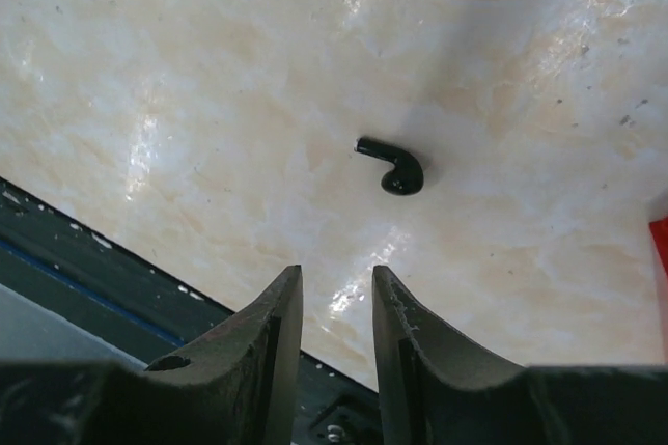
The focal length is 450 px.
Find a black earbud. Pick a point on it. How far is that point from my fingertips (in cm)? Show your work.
Where the fingertips would meet: at (337, 271), depth ≈ 14.9 cm
Black earbud: at (402, 179), depth ≈ 18.0 cm
Ahead = object depth − fingertip depth = 18.0 − 14.9 = 3.1 cm
Right of the fingertips ≈ 2.5 cm
Down from the fingertips ≈ -3.2 cm
Distance = √(ahead² + right² + down²) = √(3.1² + 2.5² + (-3.2)²) = 5.1 cm
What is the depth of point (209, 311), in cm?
29.3
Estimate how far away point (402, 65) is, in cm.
16.1
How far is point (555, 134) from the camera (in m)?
0.16
